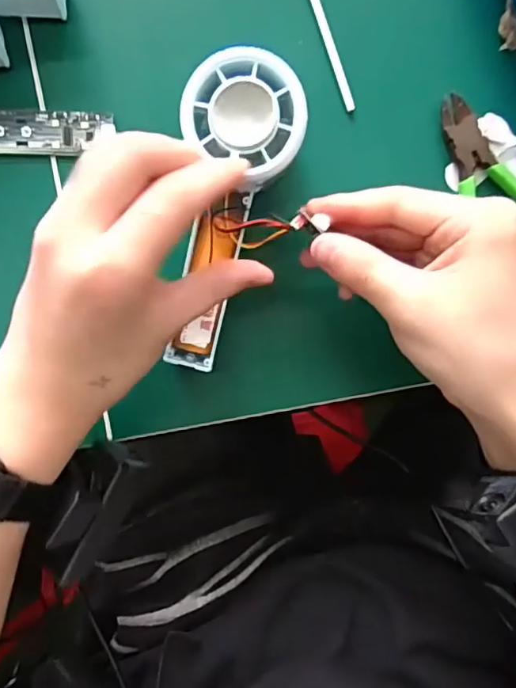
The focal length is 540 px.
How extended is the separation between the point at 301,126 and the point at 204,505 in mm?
250

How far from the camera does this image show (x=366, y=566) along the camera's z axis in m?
0.347

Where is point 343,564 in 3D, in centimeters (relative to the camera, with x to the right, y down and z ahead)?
(5.6, 14.4, 35.0)

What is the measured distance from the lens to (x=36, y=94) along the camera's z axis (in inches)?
12.06

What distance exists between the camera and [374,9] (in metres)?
0.306

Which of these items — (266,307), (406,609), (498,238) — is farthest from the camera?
(406,609)

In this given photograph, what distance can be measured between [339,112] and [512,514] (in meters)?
0.224

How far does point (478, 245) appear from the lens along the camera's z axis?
22.9cm

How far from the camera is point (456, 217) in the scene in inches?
9.15

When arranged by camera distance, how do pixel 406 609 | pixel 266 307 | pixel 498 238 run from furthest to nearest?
pixel 406 609 → pixel 266 307 → pixel 498 238

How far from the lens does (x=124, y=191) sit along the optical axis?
0.204m

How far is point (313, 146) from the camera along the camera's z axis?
0.308m

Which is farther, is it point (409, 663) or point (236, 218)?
point (409, 663)

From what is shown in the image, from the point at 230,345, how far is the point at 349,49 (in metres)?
0.176

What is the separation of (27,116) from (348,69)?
182 millimetres

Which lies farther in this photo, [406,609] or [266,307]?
[406,609]

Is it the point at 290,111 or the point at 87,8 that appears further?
the point at 87,8

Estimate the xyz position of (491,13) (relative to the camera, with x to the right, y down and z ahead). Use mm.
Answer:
(128, -181, 306)

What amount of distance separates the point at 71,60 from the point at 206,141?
0.123 meters

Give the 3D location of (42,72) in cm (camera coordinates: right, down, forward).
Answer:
(-12.3, -15.5, 30.8)

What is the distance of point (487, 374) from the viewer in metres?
0.235

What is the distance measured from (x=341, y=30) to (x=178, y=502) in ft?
1.005

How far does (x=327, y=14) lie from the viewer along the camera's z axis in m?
0.305
